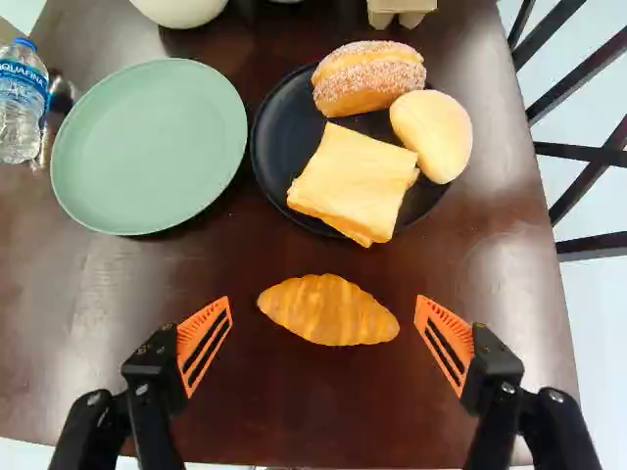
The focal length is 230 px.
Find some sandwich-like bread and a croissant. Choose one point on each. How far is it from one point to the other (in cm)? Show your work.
Sandwich-like bread: pixel (432, 124), depth ~ 24.4 cm
Croissant: pixel (323, 308), depth ~ 21.6 cm
Offset across the image ~ 21.8 cm
Depth offset = 24.4 - 21.6 = 2.8 cm
Distance = sqrt(offset across the image**2 + depth offset**2) = sqrt(21.8**2 + 2.8**2) = 22.0 cm
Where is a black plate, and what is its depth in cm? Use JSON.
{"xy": [288, 126], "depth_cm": 30.4}
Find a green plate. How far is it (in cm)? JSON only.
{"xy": [149, 147], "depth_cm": 29.6}
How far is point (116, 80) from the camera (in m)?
0.315
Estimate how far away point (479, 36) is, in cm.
33.7
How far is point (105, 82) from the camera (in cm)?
31.3
